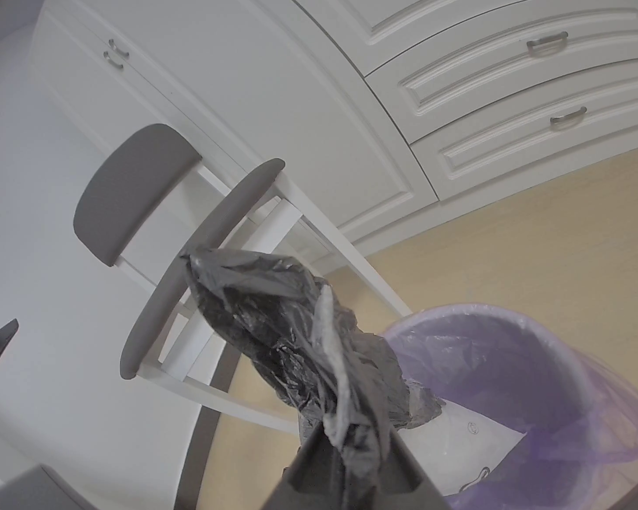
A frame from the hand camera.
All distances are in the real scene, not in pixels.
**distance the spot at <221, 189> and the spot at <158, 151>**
20.4 centimetres

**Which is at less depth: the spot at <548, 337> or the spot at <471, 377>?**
The spot at <548, 337>

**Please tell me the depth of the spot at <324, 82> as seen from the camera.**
45.0 centimetres

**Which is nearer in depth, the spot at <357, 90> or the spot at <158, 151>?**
The spot at <357, 90>

